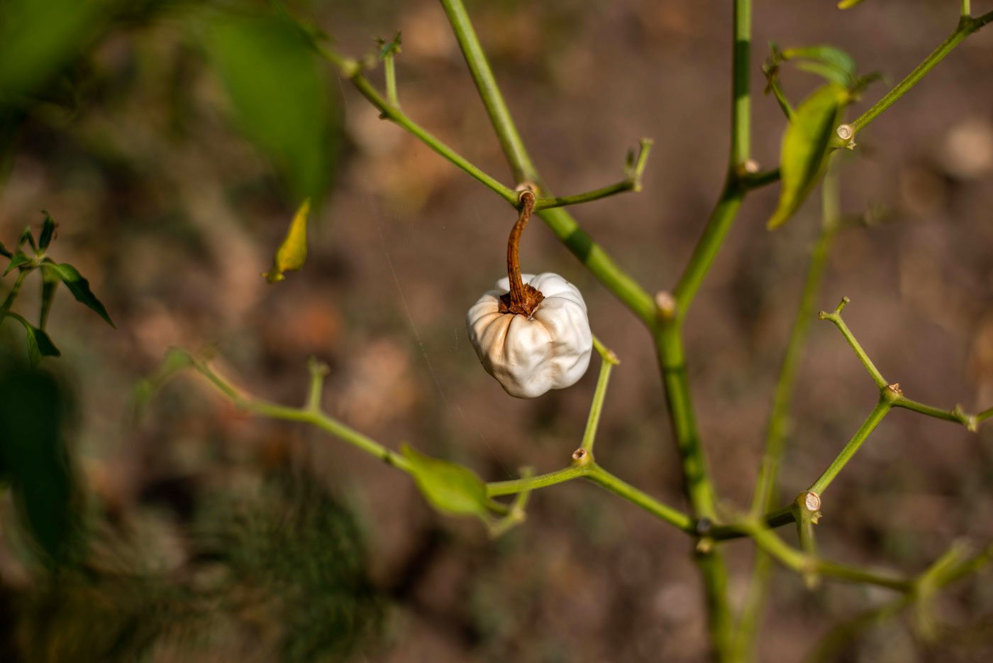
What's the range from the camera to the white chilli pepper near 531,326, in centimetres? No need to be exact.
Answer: About 24 cm from the camera.
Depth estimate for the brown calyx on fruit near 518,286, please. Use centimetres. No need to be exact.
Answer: Looks like 25 cm.
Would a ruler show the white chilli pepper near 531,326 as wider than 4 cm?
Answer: no
